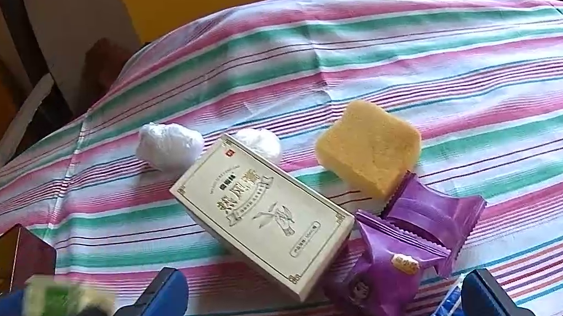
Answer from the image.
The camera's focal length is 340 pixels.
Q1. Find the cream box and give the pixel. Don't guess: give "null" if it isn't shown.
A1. 266,214

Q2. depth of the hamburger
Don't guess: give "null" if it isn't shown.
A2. null

